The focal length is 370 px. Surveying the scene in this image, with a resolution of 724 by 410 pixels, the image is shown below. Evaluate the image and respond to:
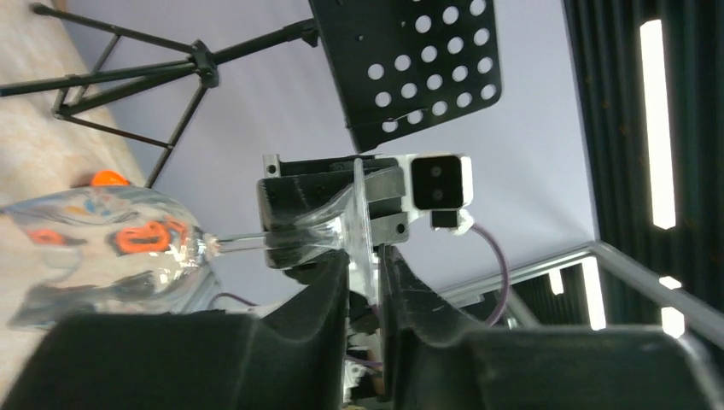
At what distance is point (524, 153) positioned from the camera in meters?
0.841

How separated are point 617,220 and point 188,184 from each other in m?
3.178

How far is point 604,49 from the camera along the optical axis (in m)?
2.373

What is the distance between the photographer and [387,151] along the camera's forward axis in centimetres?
82.1

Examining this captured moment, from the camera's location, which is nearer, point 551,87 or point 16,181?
point 16,181

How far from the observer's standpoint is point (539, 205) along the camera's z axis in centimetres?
88.5

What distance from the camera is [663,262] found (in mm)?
2556

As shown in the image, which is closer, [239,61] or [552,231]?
[239,61]

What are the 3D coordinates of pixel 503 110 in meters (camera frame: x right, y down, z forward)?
(0.297, -0.207, 0.807)

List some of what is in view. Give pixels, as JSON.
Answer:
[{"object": "bowl", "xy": [102, 256]}]

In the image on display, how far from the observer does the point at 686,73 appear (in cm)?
185.9

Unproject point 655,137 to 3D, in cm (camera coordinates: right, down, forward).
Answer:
(169.9, -39.7, 215.6)

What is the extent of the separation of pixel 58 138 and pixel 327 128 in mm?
473

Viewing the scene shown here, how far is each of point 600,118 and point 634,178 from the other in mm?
493

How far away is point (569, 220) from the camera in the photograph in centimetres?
90.3

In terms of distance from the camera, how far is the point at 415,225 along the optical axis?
882mm

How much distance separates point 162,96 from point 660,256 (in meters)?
3.137

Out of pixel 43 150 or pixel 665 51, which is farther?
pixel 665 51
